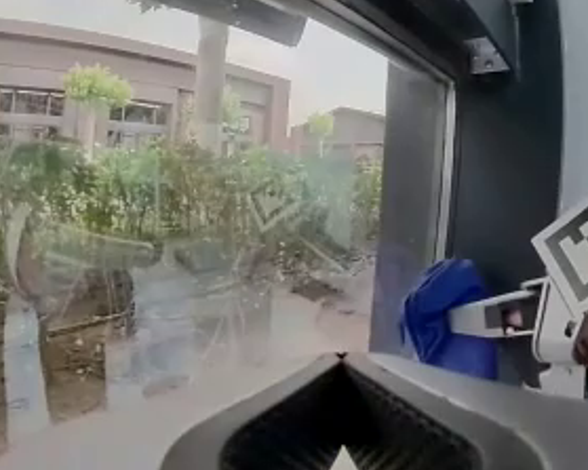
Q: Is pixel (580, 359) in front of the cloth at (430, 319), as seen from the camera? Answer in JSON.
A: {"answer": true}
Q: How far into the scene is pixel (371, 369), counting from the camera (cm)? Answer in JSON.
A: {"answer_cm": 9.6}
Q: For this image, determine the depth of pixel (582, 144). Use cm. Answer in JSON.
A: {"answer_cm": 24.4}
